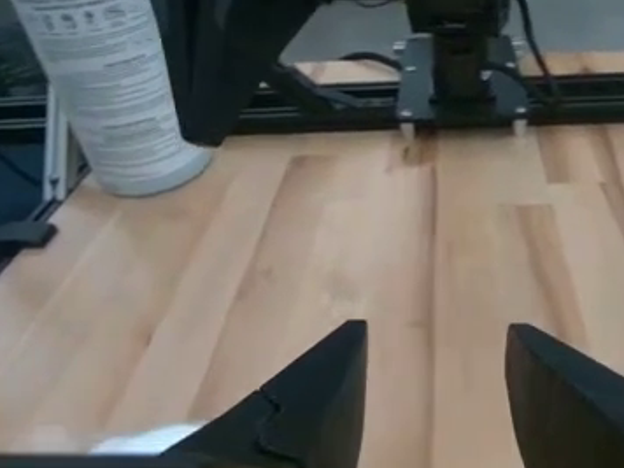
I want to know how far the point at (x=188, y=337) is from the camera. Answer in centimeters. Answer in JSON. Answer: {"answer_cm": 38.3}
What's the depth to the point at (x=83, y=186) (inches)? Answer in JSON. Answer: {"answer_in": 22.2}
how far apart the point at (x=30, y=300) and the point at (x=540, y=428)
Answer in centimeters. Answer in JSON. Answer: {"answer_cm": 42.9}
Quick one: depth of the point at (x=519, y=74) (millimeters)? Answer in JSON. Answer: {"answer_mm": 549}
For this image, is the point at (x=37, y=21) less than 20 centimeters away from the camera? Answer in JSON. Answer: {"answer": false}
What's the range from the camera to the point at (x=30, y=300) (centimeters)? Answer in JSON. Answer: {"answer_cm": 44.1}
